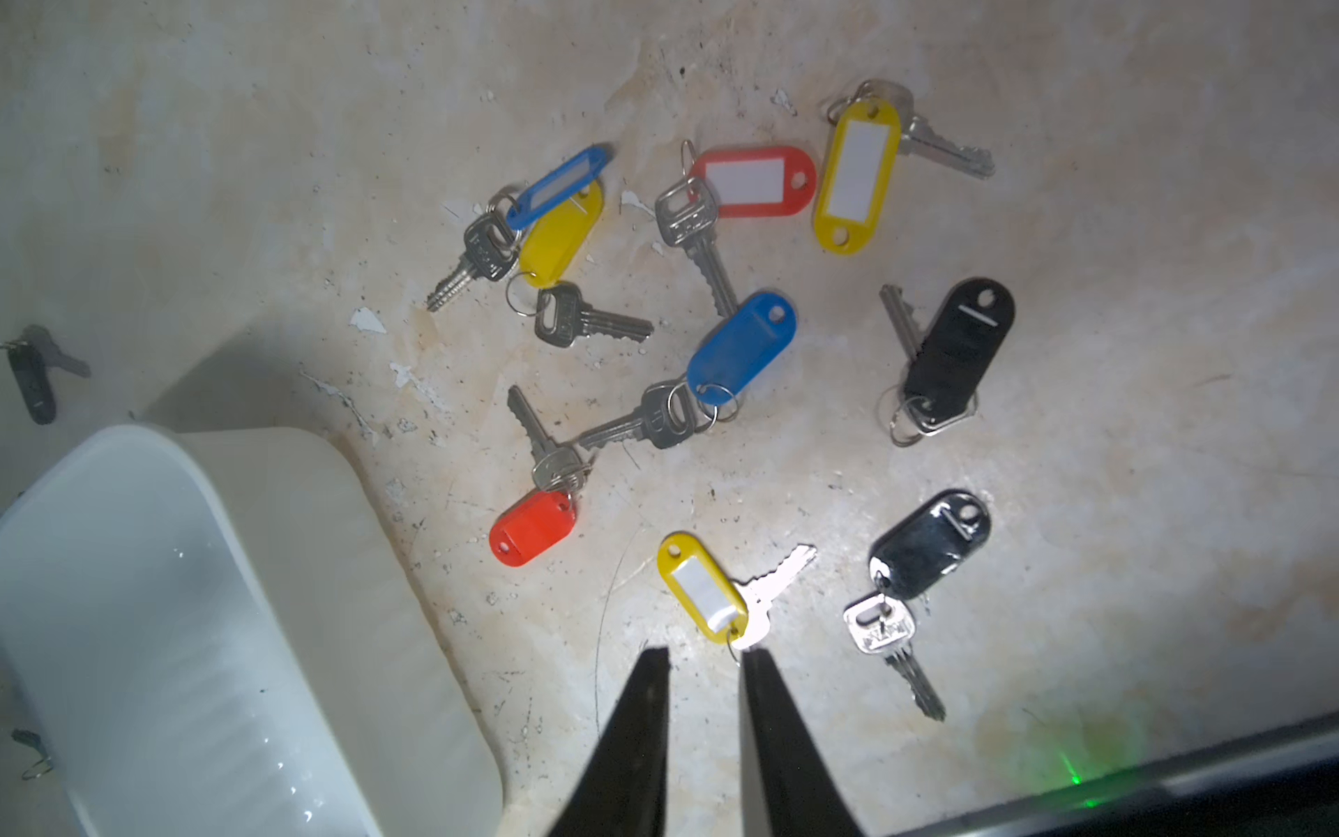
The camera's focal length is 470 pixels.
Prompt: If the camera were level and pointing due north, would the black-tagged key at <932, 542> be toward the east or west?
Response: east

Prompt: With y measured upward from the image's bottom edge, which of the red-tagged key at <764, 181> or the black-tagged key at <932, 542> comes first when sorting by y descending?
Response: the red-tagged key

